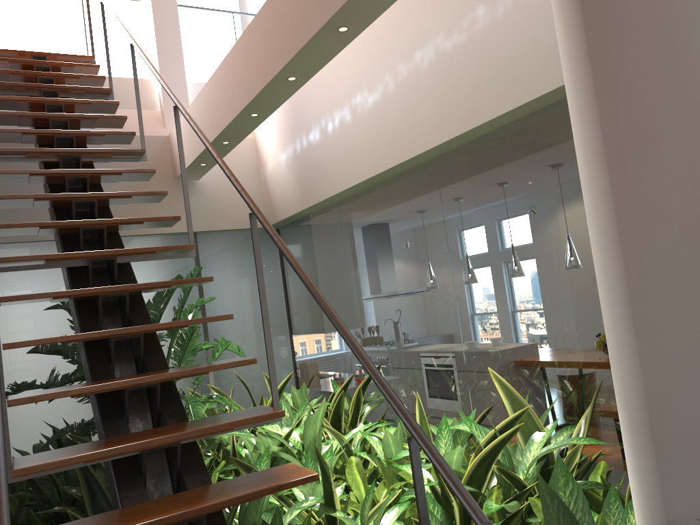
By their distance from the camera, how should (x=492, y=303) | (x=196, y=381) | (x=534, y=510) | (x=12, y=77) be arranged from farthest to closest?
(x=12, y=77), (x=196, y=381), (x=492, y=303), (x=534, y=510)

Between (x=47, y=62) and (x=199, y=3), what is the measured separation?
2.97m

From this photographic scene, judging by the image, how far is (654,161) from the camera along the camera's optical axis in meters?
1.33

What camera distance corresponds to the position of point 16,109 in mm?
3810

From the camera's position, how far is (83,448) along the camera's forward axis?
1742 mm

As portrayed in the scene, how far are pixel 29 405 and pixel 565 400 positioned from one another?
3.74m

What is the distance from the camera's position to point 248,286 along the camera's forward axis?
211 inches

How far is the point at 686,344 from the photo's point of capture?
1306mm

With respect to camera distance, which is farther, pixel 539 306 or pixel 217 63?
pixel 217 63

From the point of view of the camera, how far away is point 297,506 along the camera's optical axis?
7.40 feet

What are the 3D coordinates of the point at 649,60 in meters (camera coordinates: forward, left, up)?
(1.34, -0.66, 0.45)

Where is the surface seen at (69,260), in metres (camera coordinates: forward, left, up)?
(2.45, 1.13, 0.01)

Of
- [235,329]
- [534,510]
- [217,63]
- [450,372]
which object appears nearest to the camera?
[534,510]

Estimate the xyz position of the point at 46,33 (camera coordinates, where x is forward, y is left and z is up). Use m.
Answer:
(5.97, 2.99, 2.26)

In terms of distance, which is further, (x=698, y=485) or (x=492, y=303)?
(x=492, y=303)

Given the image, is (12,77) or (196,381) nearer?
(196,381)

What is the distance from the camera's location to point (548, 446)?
2.22 meters

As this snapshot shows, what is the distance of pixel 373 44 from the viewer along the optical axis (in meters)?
3.68

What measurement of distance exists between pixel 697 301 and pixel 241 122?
3.01m

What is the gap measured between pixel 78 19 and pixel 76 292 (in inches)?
199

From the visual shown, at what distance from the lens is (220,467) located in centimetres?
316

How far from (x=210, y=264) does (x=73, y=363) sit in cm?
185

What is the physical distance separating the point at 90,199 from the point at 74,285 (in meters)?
0.57
